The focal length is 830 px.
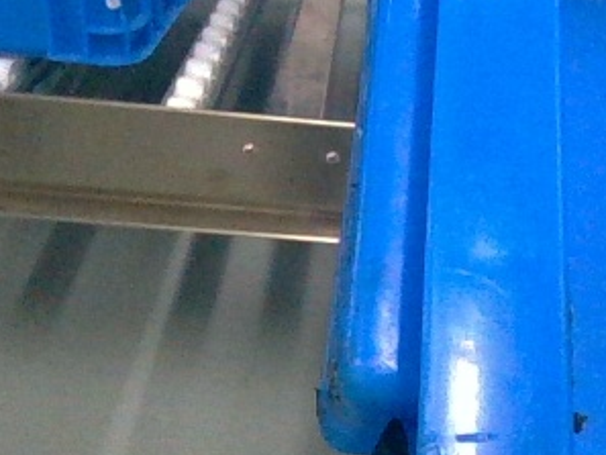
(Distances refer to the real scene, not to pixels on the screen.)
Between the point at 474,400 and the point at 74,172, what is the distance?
0.574 metres

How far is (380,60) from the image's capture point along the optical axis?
0.328 feet

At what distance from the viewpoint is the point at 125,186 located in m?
0.623

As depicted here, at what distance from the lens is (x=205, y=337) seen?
834 mm

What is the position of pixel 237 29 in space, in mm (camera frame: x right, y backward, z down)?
(-61, -809, -189)

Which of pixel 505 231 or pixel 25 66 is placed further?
pixel 25 66

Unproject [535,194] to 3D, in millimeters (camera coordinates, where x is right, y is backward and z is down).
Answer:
(24, -84, -3)

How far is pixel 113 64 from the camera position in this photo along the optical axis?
0.649m

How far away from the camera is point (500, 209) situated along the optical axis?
0.276 ft

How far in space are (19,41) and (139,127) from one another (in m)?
0.143

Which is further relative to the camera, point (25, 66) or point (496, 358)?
point (25, 66)

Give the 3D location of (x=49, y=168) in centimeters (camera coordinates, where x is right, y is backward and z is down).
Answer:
(-18.0, -61.7, -4.2)

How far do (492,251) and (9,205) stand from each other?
2.012 feet

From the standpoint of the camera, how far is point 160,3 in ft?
2.274

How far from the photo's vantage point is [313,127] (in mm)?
572

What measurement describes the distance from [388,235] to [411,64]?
0.022m

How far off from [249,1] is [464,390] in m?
0.840

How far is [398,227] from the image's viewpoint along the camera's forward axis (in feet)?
0.294

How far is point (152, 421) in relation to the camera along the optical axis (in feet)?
2.621
